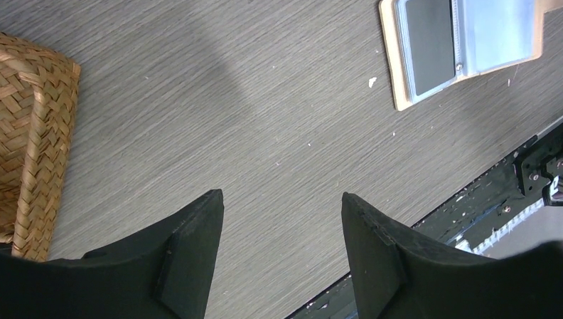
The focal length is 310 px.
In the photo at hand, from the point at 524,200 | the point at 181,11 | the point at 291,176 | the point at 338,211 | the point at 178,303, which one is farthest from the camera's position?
the point at 524,200

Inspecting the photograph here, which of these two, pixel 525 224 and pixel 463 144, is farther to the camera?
pixel 525 224

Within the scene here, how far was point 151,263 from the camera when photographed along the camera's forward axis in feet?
0.235

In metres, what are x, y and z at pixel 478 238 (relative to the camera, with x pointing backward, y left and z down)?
(-0.422, -0.275, 0.111)

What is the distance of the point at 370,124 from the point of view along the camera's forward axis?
30.1 cm

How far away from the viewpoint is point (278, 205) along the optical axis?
0.299 meters

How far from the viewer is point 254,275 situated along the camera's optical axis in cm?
32.0

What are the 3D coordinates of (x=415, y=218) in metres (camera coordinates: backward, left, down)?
(-0.371, -0.163, 0.071)

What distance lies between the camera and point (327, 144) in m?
0.293

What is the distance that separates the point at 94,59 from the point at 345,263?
0.314m

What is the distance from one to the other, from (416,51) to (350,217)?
22.2 centimetres

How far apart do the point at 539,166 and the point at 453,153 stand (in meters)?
0.154

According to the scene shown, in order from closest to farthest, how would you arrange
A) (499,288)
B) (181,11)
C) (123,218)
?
(499,288)
(181,11)
(123,218)

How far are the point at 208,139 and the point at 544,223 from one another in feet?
1.740

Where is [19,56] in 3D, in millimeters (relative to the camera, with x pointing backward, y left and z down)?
(-161, 137, -54)

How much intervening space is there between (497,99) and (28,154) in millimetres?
430

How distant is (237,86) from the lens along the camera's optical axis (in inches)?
9.71

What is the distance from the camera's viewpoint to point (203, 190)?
0.880ft

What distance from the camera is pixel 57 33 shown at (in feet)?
0.650

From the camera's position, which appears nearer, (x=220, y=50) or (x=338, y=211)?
(x=220, y=50)

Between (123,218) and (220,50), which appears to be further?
(123,218)

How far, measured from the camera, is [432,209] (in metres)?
0.375

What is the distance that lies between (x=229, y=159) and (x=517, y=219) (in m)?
0.433
